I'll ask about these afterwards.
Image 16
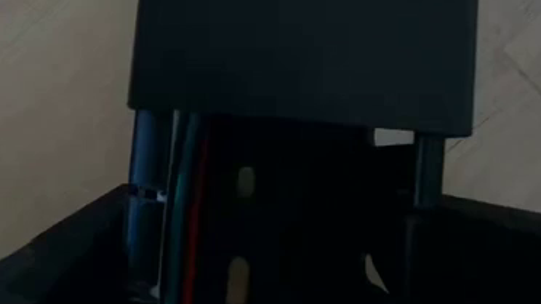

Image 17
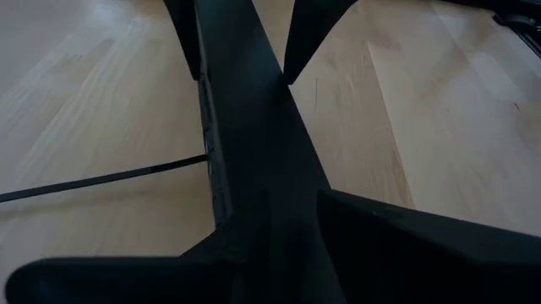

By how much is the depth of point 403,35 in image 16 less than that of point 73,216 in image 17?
7.5 centimetres.

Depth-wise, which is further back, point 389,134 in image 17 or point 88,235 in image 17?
Point 389,134 in image 17.

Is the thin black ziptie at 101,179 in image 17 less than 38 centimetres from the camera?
Yes.

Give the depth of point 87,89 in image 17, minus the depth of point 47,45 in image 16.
10.4 centimetres.

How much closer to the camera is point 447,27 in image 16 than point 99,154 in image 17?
10.1 centimetres.

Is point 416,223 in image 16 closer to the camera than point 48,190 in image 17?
Yes.

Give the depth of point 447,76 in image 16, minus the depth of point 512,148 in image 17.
-16.4 centimetres.

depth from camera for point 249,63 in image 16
7.4 centimetres.

